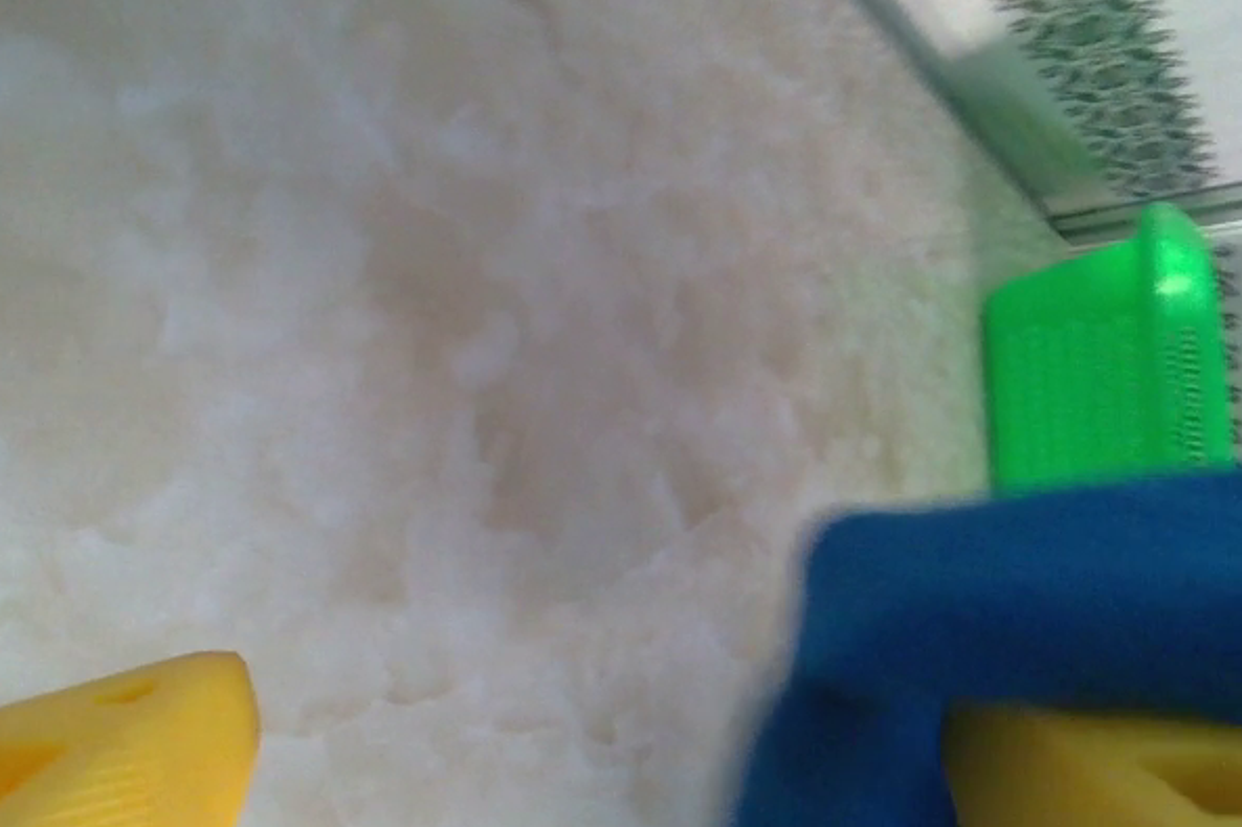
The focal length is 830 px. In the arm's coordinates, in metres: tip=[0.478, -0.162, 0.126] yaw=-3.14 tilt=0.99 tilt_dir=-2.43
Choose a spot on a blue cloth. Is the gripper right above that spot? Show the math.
Blue cloth: at (1104, 597)
Going straight down, the gripper lands at: (188, 611)
Error right in the picture ≈ 0.012 m
Error up in the picture ≈ 0.014 m
Picture right, in the arm's axes = (cos(yaw), sin(yaw)) = (cos(-3.14), sin(-3.14)) = (-1.000, -0.002)
Picture up, in the arm's axes = (-sin(yaw), cos(yaw)) = (0.002, -1.000)
Move = error right * picture right + error up * picture up = 0.012 * (-1.000, -0.002) + 0.014 * (0.002, -1.000) = (-0.012, -0.014) m
Target = tip + move = (0.478, -0.162) + (-0.012, -0.014) = (0.466, -0.176) m
Distance to move = sqrt((-0.012)^2 + (-0.014)^2) = 0.018 m
Lined up (within 0.02 m)? 0.018 < 0.02, so yes
